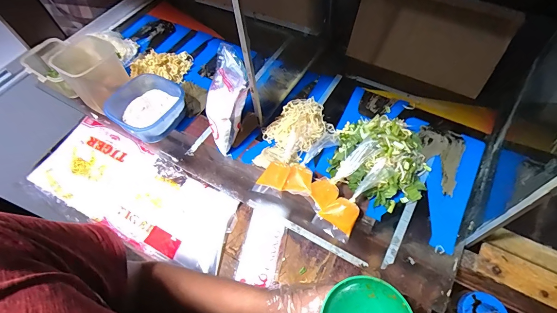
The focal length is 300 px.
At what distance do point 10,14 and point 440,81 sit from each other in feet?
3.17

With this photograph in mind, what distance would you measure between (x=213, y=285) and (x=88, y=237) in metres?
0.17

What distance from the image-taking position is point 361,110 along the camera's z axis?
0.58m

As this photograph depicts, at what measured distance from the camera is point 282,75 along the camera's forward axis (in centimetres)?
65.8

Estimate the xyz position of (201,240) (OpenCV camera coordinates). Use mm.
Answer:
(-149, 163, 587)

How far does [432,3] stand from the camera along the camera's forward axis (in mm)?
537

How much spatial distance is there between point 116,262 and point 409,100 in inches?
21.59

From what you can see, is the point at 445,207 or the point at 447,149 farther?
the point at 447,149

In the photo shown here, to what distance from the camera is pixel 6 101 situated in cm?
101.2

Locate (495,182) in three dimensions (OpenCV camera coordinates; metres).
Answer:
(0.342, 0.040, 0.481)

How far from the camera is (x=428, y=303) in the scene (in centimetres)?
50.9

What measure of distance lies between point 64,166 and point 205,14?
0.55m

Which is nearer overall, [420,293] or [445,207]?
[445,207]

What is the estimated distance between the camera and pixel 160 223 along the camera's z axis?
0.62 metres

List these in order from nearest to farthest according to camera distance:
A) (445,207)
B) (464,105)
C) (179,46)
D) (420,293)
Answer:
1. (445,207)
2. (420,293)
3. (464,105)
4. (179,46)

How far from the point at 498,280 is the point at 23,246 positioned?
53.7 cm

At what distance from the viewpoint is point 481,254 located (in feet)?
1.41

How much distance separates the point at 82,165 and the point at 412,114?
2.382ft

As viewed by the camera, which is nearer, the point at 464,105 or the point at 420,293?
the point at 420,293

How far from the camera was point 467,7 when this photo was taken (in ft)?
1.70

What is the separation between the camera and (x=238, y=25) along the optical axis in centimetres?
39.2

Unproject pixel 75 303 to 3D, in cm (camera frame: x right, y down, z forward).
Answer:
(-15.3, 11.1, 23.0)

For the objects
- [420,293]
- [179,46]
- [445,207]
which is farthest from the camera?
[179,46]
